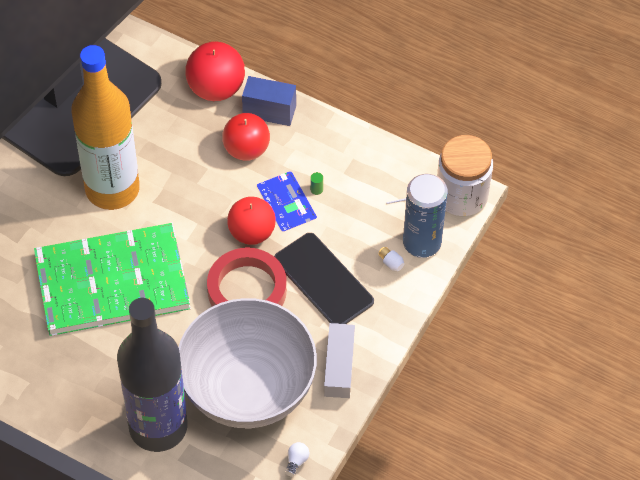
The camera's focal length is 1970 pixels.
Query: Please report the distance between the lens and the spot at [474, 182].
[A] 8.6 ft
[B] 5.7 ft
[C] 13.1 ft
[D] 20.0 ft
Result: [A] 8.6 ft
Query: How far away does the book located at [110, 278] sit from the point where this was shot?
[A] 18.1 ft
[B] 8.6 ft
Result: [B] 8.6 ft
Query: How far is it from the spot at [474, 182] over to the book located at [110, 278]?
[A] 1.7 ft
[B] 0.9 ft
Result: [A] 1.7 ft
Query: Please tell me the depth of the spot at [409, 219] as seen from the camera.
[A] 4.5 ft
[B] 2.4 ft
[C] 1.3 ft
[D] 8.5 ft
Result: [D] 8.5 ft
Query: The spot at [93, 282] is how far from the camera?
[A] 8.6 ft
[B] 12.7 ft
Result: [A] 8.6 ft
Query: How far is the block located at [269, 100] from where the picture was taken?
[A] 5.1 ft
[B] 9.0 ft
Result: [B] 9.0 ft
